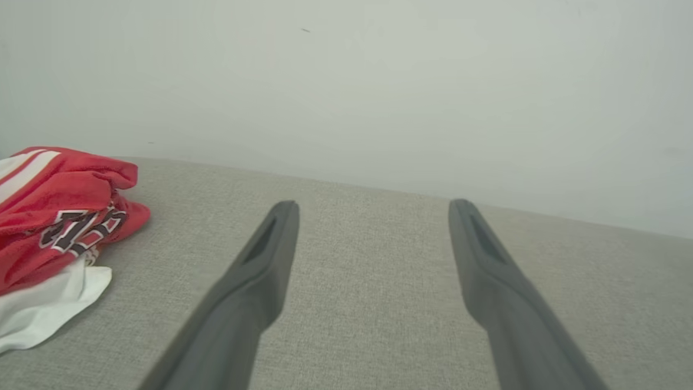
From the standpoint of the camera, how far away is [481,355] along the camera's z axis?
0.262m

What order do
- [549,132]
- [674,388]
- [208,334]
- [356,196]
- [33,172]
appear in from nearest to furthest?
1. [208,334]
2. [674,388]
3. [33,172]
4. [356,196]
5. [549,132]

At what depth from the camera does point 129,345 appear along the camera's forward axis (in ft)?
0.842

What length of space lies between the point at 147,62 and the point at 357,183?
401mm

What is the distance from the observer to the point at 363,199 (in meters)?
0.456

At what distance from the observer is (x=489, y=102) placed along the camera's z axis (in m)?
0.593

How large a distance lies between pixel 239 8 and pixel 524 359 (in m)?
0.637

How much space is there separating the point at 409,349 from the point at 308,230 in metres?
0.162

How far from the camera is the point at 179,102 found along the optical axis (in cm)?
66.8

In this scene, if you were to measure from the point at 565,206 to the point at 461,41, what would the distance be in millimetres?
367

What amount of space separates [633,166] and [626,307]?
1.384 ft

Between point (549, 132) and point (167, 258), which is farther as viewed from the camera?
point (549, 132)

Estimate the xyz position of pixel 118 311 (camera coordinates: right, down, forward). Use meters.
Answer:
(-0.160, 0.082, 0.279)

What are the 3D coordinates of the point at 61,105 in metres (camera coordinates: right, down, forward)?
(-0.504, -0.159, 0.700)

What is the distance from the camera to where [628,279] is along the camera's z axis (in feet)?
1.154

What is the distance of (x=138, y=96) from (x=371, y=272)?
1.839 feet

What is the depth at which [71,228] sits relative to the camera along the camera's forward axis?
28.4 centimetres

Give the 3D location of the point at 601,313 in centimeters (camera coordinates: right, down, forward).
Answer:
(22.1, 10.4, 30.4)

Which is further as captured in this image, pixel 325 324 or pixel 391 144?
pixel 391 144

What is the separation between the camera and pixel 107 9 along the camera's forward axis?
60.9cm

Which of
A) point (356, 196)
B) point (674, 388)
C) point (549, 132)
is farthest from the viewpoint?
point (549, 132)

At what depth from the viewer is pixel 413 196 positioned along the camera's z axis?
1.580 feet
